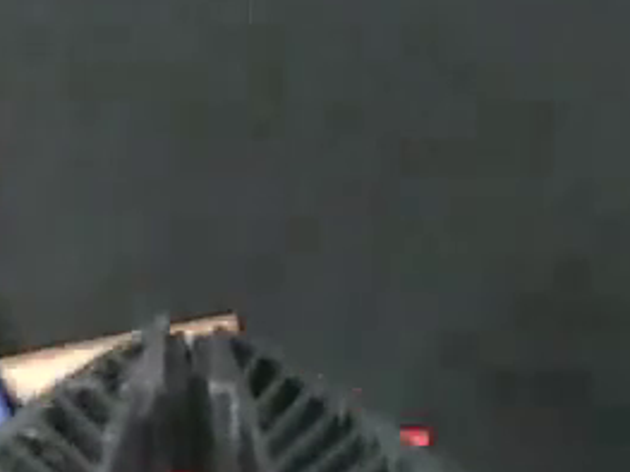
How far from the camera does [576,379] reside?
22.9 cm

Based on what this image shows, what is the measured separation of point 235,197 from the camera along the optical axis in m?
0.237

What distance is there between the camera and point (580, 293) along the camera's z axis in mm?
235

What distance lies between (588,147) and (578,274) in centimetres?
3.0

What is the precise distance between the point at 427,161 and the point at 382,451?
0.143m

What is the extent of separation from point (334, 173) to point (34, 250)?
67 millimetres

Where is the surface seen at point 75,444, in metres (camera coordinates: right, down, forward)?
(-0.024, 0.021, 0.109)

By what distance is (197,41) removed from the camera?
24.8cm

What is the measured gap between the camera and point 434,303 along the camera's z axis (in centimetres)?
23.2

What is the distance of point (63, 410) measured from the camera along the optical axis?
4.34 inches

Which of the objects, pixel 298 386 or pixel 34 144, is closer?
pixel 298 386

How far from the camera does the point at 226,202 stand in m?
0.236

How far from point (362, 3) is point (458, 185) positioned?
0.162ft

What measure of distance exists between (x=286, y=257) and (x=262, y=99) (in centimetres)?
3.8

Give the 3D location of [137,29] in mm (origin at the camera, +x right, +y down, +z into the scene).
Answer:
(-41, -47, 248)

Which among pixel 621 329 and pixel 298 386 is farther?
pixel 621 329

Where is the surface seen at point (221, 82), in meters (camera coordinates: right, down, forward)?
(-0.021, -0.035, 0.245)

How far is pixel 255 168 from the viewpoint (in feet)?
0.784

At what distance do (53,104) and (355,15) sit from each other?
0.072m

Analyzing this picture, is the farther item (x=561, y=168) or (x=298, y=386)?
(x=561, y=168)

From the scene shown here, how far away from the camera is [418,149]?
24.3 centimetres
